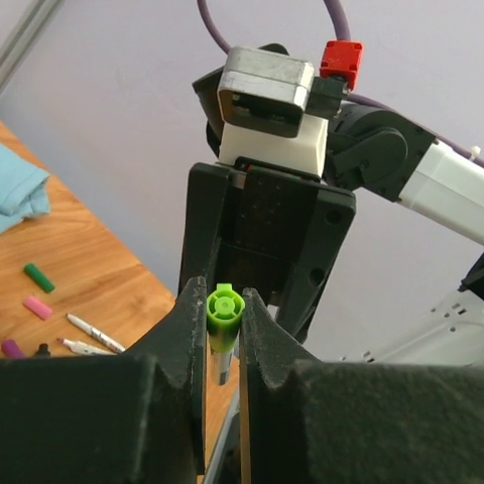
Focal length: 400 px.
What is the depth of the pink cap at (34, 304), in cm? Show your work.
Physical span ≈ 3.1 cm
Endpoints: (26, 298), (48, 315)
Span in the image = √((48 − 26)² + (315 − 298)²) = 28 px
Distance = focal length × physical span ÷ span in the image = 400 × 3.1 ÷ 28 = 44.3 cm
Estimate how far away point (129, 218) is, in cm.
76.8
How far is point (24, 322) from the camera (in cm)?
41.2
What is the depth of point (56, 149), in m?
0.78
